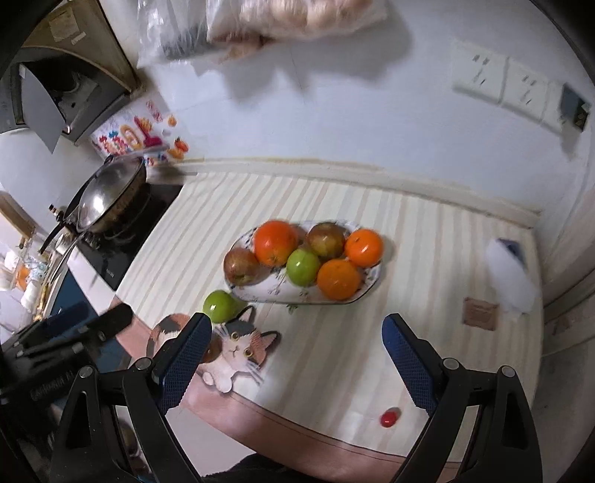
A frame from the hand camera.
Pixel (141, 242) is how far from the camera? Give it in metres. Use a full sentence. The depth of pixel (141, 242) is 0.562 metres.
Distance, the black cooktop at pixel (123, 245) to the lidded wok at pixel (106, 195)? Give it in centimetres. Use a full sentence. The distance separating the black cooktop at pixel (123, 245) and the lidded wok at pixel (106, 195) is roughly 18.2 centimetres.
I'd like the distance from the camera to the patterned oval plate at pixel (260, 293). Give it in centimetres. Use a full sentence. The patterned oval plate at pixel (260, 293) is at a depth of 38.6 centimetres.
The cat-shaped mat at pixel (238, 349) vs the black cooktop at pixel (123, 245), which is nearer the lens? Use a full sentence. Between the black cooktop at pixel (123, 245) and the cat-shaped mat at pixel (238, 349), the nearer to the camera turns out to be the cat-shaped mat.
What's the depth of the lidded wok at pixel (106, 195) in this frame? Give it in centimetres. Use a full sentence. Along the camera's viewing axis, the lidded wok at pixel (106, 195) is 46.8 centimetres out.
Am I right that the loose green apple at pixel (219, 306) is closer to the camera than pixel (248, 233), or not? Yes.
